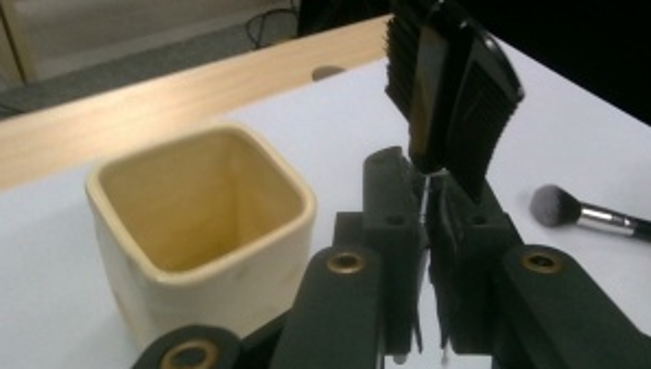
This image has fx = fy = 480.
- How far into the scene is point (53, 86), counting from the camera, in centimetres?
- That's 145.4 centimetres.
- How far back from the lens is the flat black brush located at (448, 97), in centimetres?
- Around 7.9 centimetres.
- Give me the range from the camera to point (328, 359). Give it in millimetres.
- Depth: 56 millimetres.
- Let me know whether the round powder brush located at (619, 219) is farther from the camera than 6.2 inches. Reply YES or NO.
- YES
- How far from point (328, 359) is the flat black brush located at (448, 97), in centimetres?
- It comes to 4.7 centimetres.
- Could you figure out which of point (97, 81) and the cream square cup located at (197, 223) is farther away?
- Point (97, 81) is more distant.
